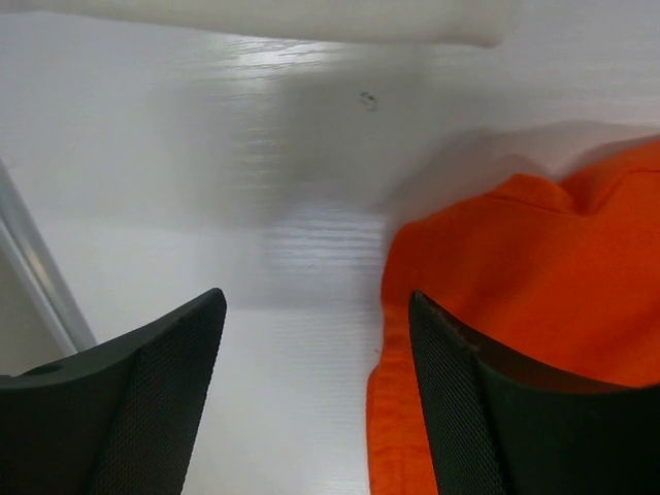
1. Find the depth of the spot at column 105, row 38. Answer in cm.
Somewhere near 13.6cm.
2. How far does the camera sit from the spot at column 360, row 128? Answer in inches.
5.6in, roughly.
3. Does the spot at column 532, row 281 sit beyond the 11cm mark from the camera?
Yes
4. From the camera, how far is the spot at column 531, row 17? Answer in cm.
About 11.9cm.
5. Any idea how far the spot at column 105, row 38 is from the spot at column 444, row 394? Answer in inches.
That's roughly 6.1in.
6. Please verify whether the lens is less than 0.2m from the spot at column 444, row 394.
Yes
